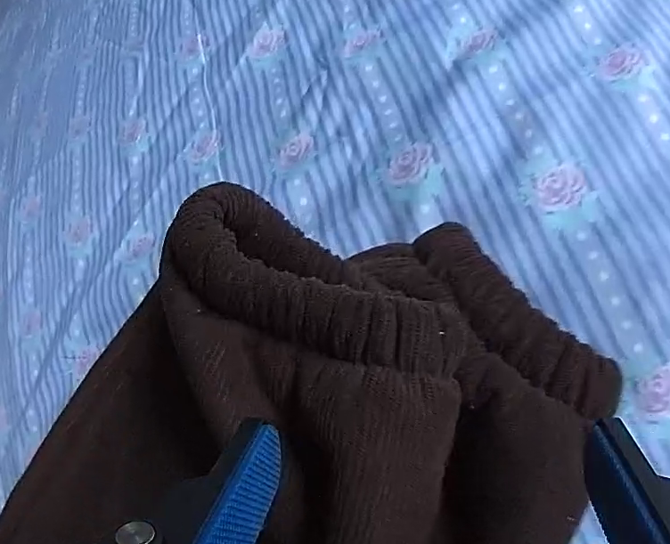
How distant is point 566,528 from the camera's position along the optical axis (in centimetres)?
14.0

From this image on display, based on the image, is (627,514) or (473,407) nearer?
(627,514)

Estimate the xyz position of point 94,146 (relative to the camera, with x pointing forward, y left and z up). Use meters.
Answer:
(0.350, 0.170, 0.086)

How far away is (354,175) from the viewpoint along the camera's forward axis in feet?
0.811

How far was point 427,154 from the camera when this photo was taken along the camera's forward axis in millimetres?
233

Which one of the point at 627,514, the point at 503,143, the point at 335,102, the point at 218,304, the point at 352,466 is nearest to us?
the point at 627,514

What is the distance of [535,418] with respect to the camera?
146mm

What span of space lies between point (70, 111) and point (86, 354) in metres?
0.203

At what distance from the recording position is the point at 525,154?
0.213 meters

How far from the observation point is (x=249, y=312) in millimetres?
159

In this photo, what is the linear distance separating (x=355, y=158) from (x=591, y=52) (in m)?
0.120

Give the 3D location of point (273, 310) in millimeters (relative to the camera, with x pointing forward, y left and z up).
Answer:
(156, 18, -11)

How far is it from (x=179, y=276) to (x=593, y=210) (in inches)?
5.99

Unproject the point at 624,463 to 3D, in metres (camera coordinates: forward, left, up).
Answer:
(0.085, -0.051, -0.035)

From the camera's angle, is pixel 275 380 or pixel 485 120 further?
pixel 485 120

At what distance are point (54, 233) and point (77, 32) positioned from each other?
0.735 feet

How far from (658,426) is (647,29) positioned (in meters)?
0.178

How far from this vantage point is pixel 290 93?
0.931ft

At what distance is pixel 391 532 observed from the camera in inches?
5.41

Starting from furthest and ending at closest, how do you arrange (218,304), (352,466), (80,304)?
1. (80,304)
2. (218,304)
3. (352,466)

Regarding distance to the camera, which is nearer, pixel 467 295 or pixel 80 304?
pixel 467 295

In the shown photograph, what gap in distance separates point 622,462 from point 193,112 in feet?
0.978

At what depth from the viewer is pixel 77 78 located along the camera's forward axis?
398mm
